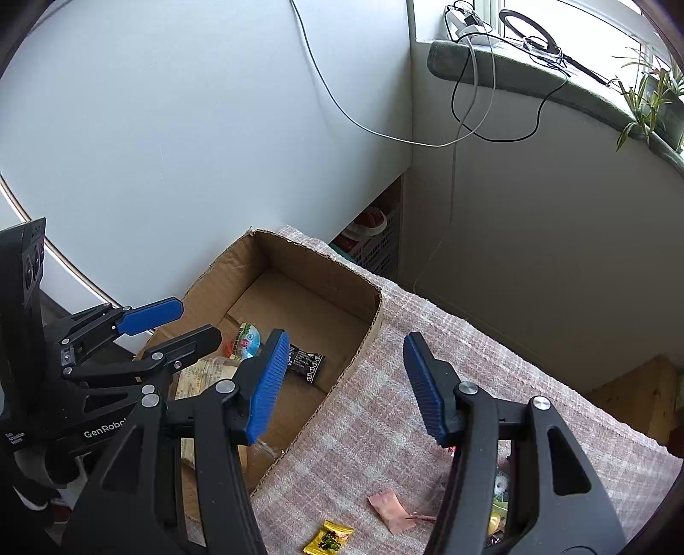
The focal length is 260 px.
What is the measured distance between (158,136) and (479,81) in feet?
1.608

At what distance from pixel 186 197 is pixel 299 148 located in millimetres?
164

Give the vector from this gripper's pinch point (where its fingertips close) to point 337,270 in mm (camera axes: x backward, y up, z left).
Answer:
(-101, 36, 7)

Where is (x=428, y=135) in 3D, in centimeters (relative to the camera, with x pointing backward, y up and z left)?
(-49.8, 29.3, -18.4)

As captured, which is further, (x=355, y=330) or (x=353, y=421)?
(x=355, y=330)

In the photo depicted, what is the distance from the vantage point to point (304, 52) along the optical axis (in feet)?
0.780

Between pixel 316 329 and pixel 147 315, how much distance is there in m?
0.158

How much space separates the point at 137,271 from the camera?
218 mm

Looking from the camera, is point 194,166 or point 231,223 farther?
point 231,223

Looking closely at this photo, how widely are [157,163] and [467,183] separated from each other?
0.555 m

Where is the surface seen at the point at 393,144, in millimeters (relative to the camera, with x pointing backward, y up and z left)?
(-501, 261, -105)

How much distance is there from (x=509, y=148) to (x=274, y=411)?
21.61 inches

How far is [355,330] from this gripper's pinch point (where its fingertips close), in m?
0.122

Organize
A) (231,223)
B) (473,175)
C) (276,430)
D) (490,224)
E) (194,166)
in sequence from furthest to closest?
(490,224) > (473,175) > (231,223) > (194,166) > (276,430)

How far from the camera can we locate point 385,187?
56.2 cm

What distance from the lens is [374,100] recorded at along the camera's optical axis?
15.01 inches

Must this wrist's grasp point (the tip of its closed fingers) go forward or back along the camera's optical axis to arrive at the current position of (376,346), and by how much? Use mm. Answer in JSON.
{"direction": "forward", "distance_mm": 113}

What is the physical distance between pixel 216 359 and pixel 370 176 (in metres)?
0.426

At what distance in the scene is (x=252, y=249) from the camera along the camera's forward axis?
0.279m

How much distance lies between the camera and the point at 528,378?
0.195 m

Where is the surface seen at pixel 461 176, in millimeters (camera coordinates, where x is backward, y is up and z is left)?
(-508, 204, -255)

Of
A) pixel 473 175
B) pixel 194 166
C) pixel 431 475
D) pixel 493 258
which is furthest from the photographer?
pixel 493 258

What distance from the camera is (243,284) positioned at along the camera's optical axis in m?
0.289

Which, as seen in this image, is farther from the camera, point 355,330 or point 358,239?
point 358,239

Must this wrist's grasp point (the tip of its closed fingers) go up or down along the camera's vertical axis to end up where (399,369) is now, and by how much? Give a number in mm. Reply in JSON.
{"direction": "down", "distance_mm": 55}

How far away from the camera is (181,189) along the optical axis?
225 mm

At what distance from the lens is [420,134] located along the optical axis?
0.515 m
